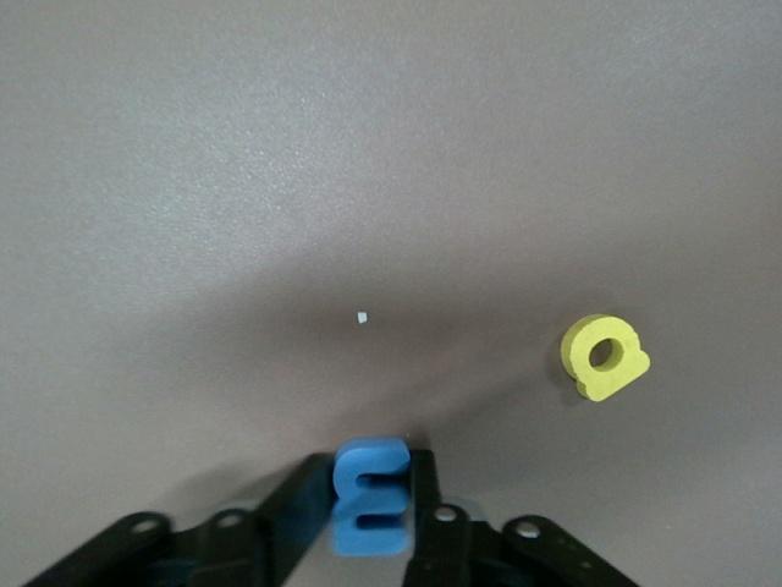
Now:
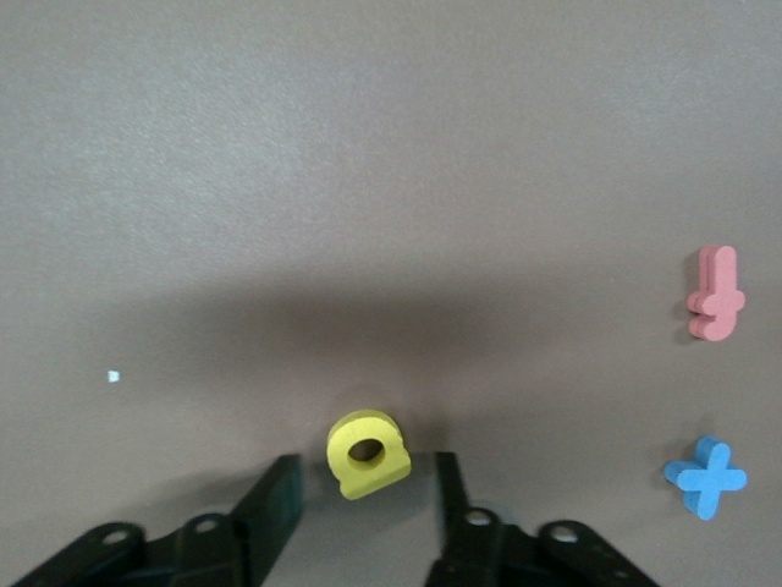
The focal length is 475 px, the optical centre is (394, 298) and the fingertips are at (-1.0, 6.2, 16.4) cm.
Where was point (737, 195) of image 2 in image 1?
out of view
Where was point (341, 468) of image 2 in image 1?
[584, 371]
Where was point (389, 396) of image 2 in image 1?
[613, 300]
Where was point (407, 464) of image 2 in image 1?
[645, 359]
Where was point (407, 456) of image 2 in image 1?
[644, 352]
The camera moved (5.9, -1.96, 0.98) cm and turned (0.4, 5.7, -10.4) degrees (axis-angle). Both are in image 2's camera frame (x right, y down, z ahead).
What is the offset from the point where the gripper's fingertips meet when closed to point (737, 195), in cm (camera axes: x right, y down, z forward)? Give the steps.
Same point in image 1: out of view, so can't triangulate
Depth ≈ 17.4 cm
Right of the camera = (x - centre x) * depth / focal length = (737 - 394) * 17.4 / 475 = 12.6 cm
Down from the camera = (y - centre y) * depth / focal length = (195 - 298) * 17.4 / 475 = -3.8 cm
Offset = (right, down, depth) - fingertips = (12.6, -3.8, 17.4) - (-1.0, 6.2, 16.4) = (13.6, -10.0, 1.0) cm
Between the fingers? no
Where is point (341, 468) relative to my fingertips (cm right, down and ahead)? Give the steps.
Same point in image 1: (584, 371)
Lens distortion: small
Corrected for the turn = (584, 371) rotated by (-0.4, -5.7, 10.4) degrees = (516, 400)
Shift in x = 516 - 341 = 175 px
Pixels from centre = 516 - 394 = 122 px
Depth = (focal length * move right - pixels from centre * move ahead) / shift = (475 * 5.9 - 122 * 0.98) / 175 = (2802.5 - 119.56) / 175 = 2682.94 / 175 = 15.3 cm
Right of the camera = (x - centre x) * depth / focal length = (341 - 394) * 15.3 / 475 = -1.7 cm
Down from the camera = (y - centre y) * depth / focal length = (468 - 298) * 15.3 / 475 = 5.5 cm
Offset = (right, down, depth) - fingertips = (-1.7, 5.5, 15.3) - (-1.0, 6.2, 16.4) = (-0.7, -0.7, -1.1) cm
Between the fingers? yes
